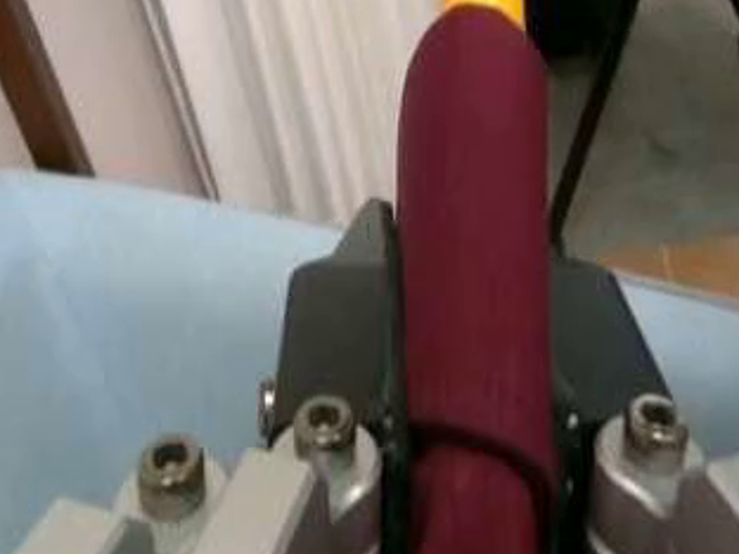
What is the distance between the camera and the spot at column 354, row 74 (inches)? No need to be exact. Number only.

45

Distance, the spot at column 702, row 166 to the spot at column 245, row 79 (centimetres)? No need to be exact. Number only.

99

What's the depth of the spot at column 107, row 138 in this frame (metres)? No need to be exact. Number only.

1.12

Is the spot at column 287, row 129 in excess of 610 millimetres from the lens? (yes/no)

yes

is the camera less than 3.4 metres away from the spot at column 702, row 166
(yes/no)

yes

